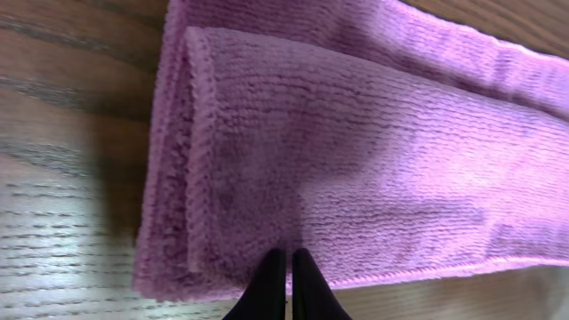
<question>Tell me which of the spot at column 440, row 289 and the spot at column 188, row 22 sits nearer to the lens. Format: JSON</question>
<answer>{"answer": "spot at column 188, row 22"}</answer>
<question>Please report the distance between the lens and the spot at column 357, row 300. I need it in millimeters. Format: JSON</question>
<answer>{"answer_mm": 153}</answer>
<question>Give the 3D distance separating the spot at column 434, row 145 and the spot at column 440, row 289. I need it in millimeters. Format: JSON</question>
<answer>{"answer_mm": 119}</answer>
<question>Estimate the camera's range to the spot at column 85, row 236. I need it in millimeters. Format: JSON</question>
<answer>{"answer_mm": 94}</answer>
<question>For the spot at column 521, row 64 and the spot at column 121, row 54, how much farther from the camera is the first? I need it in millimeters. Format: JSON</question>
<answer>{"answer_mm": 58}</answer>
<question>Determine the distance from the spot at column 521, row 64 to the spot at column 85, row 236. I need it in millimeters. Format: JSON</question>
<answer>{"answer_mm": 206}</answer>
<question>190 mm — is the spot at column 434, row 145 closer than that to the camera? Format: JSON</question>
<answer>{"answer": true}</answer>
